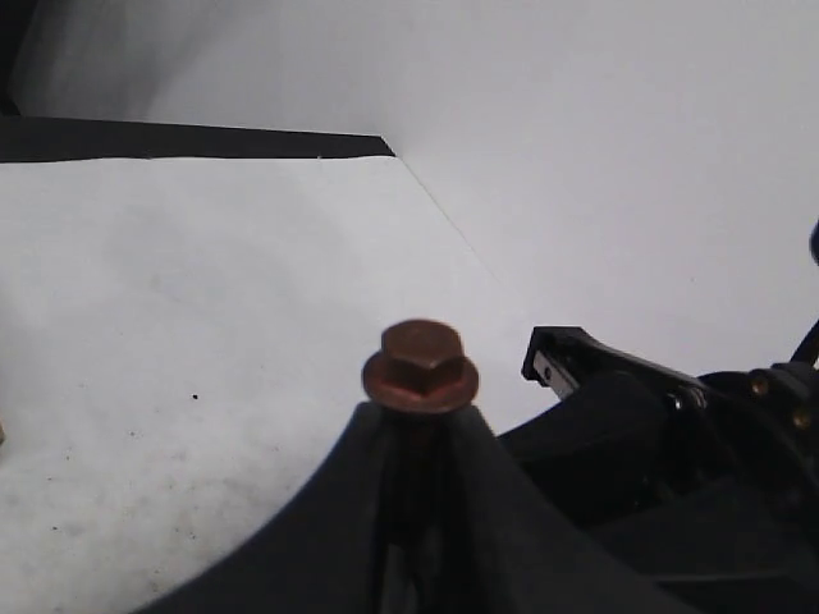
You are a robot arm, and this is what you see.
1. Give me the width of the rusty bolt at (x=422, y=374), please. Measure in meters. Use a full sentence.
From the image, the width of the rusty bolt at (x=422, y=374) is estimated at 0.018m.
